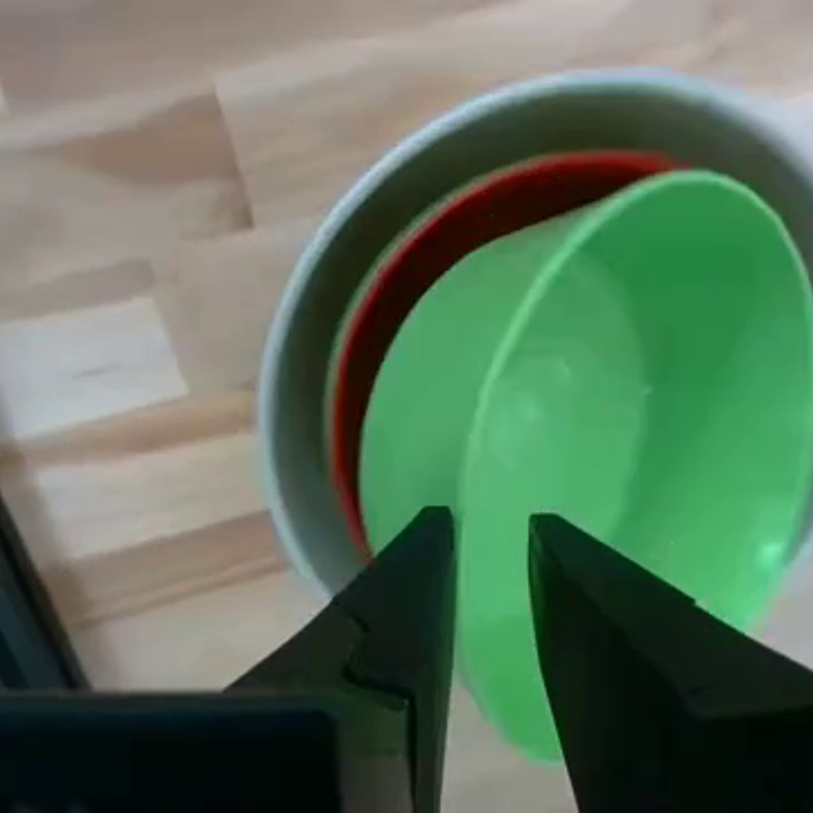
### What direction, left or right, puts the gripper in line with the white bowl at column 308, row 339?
left

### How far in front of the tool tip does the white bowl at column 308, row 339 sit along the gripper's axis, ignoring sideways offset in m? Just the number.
0.138

